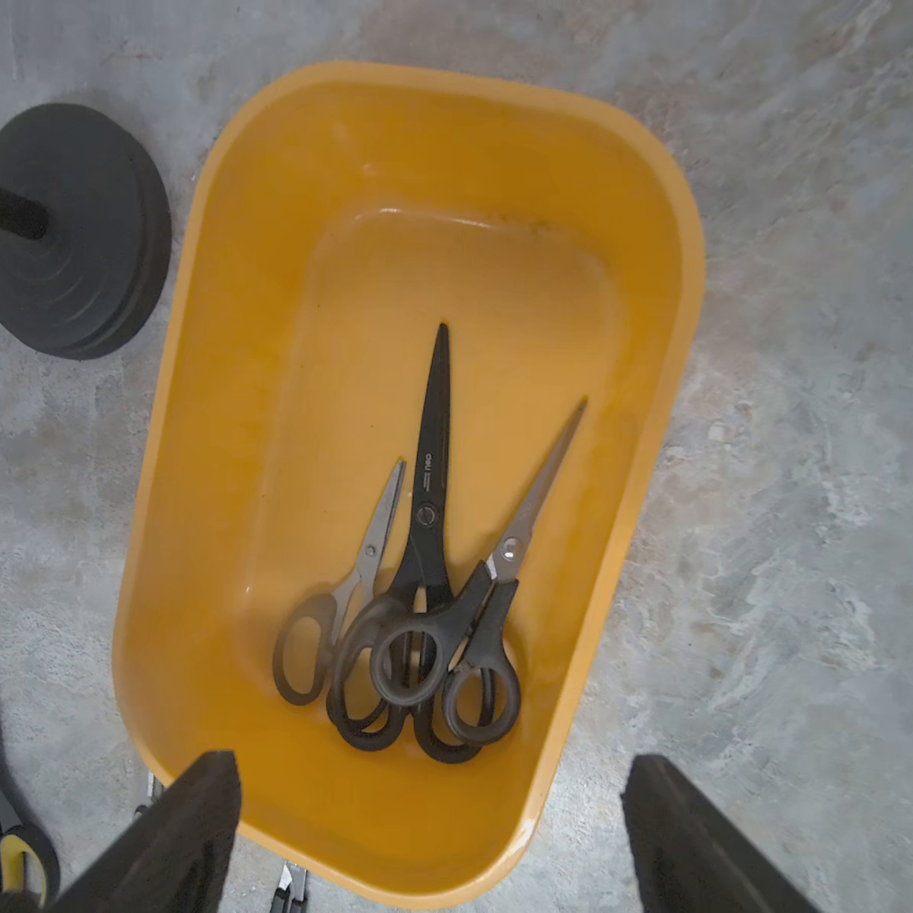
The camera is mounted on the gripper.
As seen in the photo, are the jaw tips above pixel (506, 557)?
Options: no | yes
no
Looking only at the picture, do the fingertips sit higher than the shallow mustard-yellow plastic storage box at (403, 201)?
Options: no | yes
no
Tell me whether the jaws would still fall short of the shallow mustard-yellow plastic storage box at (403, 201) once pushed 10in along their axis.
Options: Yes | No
No
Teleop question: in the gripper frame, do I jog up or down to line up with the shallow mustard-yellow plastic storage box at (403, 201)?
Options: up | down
up
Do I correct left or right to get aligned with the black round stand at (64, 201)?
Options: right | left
left
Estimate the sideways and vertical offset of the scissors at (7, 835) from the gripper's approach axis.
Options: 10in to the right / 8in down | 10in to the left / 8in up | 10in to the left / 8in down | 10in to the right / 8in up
10in to the left / 8in down
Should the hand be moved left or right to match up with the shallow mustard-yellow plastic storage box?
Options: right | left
left
